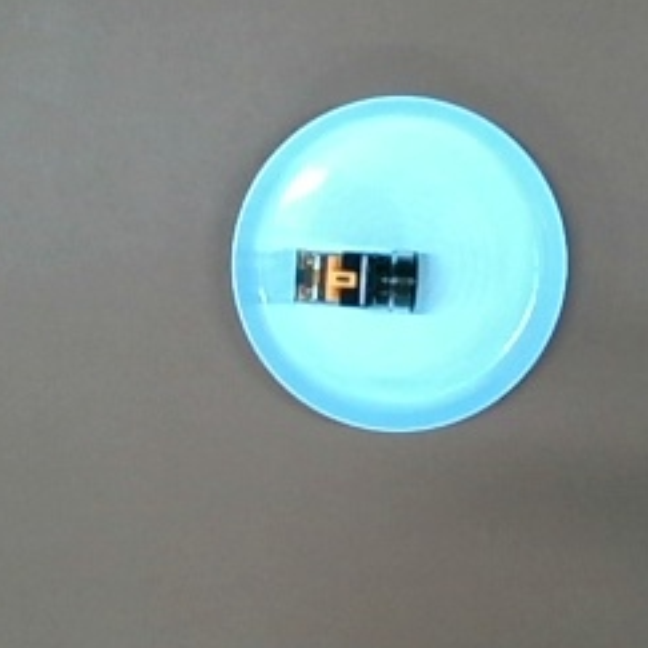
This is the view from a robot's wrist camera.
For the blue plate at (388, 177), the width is 19 cm.
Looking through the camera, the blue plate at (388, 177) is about 58 cm away.
